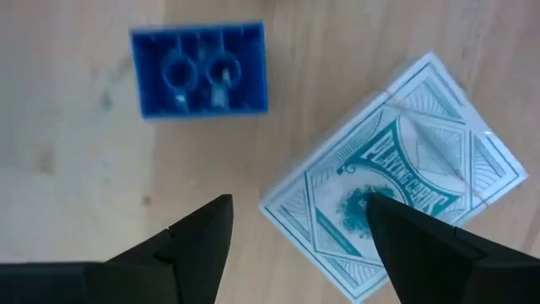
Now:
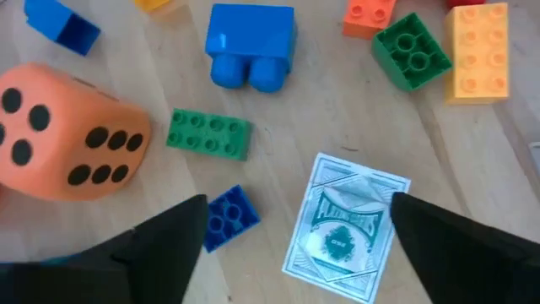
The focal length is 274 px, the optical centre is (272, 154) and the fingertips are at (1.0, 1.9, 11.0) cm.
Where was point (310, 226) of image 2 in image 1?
[340, 163]
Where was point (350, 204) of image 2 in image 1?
[421, 162]
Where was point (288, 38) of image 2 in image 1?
out of view
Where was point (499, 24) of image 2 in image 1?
out of view
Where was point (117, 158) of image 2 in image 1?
out of view
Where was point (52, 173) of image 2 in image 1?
out of view
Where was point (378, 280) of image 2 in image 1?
[385, 281]
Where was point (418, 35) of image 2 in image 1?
out of view
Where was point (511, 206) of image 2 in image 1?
out of view
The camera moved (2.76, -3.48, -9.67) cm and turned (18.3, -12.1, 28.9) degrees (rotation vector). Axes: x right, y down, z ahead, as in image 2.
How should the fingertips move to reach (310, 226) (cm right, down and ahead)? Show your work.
Match in image 1: (340, 163)
Lens distortion: small
Without the rotation = (340, 163) rotated by (-18.3, 12.1, -28.9) degrees = (427, 200)
Parallax in x = 427 − 310 = 117 px
Pixels from centre = 427 − 272 = 155 px
Depth = (focal length × move right − pixels from centre × move ahead) ÷ parallax = (274 × 2.76 − 155 × (-9.67)) ÷ 117 = (756.24 − (-1498.85)) ÷ 117 = 2255.09 ÷ 117 = 19.3 cm
Right of the camera = (x − centre x) × depth ÷ focal length = (310 − 272) × 19.3 ÷ 274 = 2.7 cm
Down from the camera = (y − centre y) × depth ÷ focal length = (226 − 154) × 19.3 ÷ 274 = 5.1 cm
From the fingertips = (right, down, depth) − fingertips = (2.7, 5.1, 19.3) − (1.0, 1.9, 11.0) = (1.7, 3.2, 8.3) cm
Is that point where the fingertips would close? no
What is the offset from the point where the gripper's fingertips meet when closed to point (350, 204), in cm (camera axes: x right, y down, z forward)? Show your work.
Match in image 1: (421, 162)
Lens distortion: small
Without the rotation = (421, 162) rotated by (-18.3, 12.1, -28.9) degrees = (514, 153)
Parallax in x = 514 − 350 = 164 px
Pixels from centre = 514 − 272 = 242 px
Depth = (focal length × move right − pixels from centre × move ahead) ÷ parallax = (274 × 2.76 − 242 × (-9.67)) ÷ 164 = (756.24 − (-2340.14)) ÷ 164 = 3096.38 ÷ 164 = 18.9 cm
Right of the camera = (x − centre x) × depth ÷ focal length = (350 − 272) × 18.9 ÷ 274 = 5.4 cm
Down from the camera = (y − centre y) × depth ÷ focal length = (204 − 154) × 18.9 ÷ 274 = 3.4 cm
From the fingertips = (right, down, depth) − fingertips = (5.4, 3.4, 18.9) − (1.0, 1.9, 11.0) = (4.4, 1.5, 7.9) cm
Is that point where the fingertips would close? no
